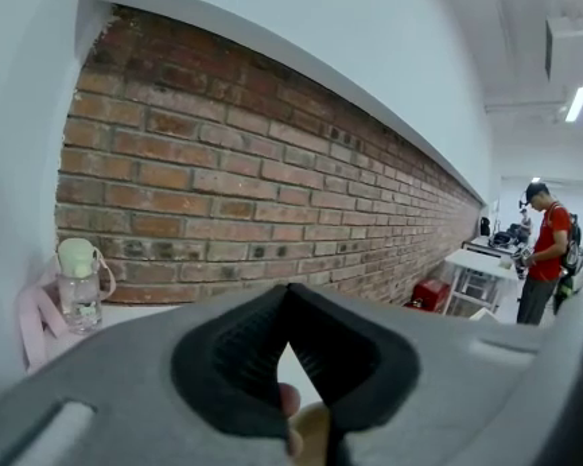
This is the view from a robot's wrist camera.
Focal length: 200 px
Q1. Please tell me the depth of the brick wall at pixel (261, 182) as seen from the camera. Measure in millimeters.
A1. 534 mm

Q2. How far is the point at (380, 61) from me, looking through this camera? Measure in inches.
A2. 18.1 in

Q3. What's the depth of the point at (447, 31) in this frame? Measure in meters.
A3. 0.764 m

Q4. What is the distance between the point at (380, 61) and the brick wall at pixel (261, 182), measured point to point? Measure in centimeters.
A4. 53.9 cm

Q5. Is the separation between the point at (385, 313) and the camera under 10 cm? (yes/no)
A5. Yes

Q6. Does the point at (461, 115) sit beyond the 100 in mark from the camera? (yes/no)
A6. No

